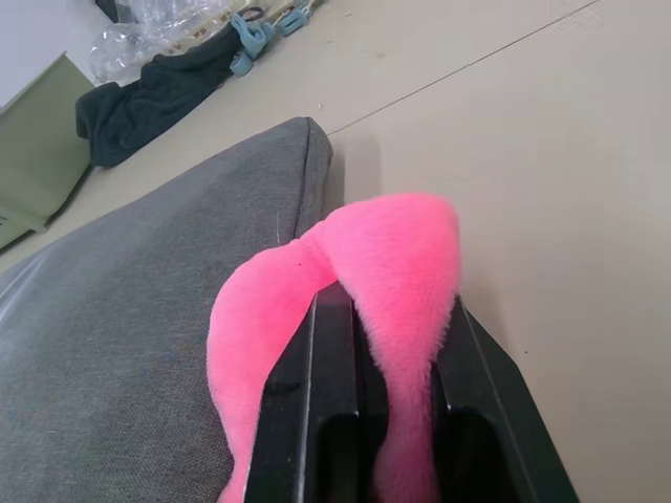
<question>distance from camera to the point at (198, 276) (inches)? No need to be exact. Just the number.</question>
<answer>6</answer>
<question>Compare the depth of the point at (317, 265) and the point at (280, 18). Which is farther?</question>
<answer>point at (280, 18)</answer>
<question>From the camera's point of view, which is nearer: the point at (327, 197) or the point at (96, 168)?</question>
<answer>point at (327, 197)</answer>
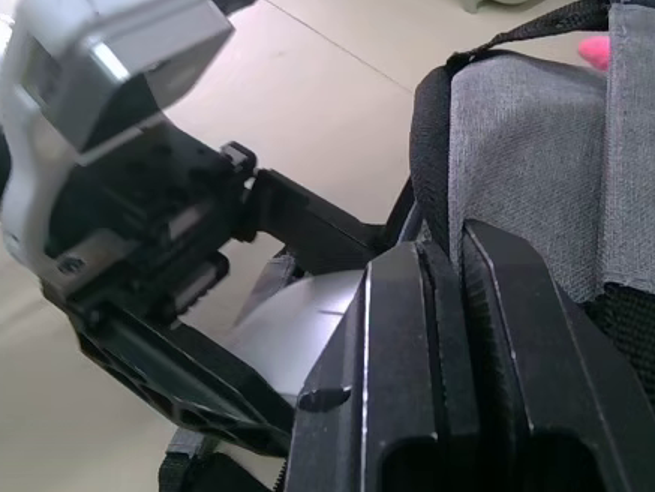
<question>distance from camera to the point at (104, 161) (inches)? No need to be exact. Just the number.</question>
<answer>7</answer>
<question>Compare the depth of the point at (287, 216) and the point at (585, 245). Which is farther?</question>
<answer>point at (287, 216)</answer>
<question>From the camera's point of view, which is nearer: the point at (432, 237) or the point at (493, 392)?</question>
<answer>point at (493, 392)</answer>
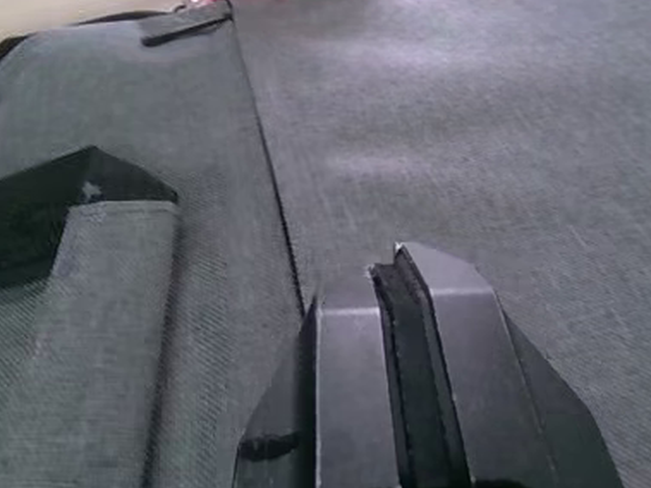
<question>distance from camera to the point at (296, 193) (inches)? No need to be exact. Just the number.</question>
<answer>6</answer>
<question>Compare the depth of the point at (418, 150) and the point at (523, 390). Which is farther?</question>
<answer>point at (418, 150)</answer>
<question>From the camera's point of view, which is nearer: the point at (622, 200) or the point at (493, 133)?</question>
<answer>point at (622, 200)</answer>
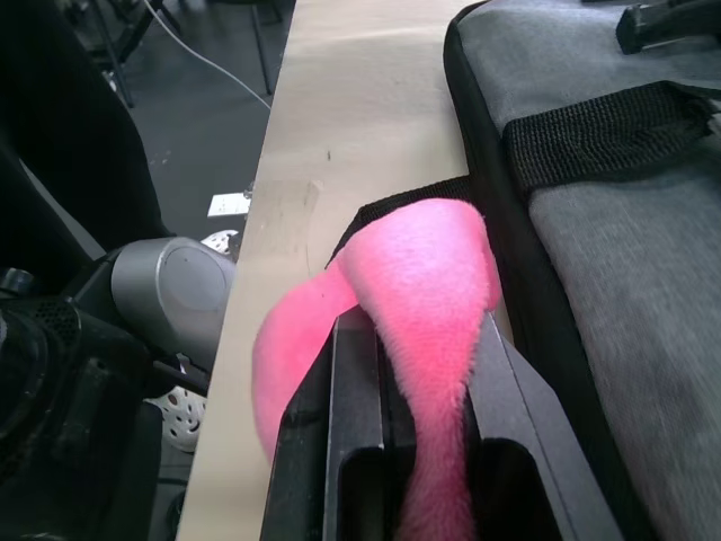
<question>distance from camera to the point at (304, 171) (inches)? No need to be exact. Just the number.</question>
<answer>8</answer>
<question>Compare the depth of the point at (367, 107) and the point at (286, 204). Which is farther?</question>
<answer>point at (367, 107)</answer>
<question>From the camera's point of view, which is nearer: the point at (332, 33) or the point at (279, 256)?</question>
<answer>point at (279, 256)</answer>
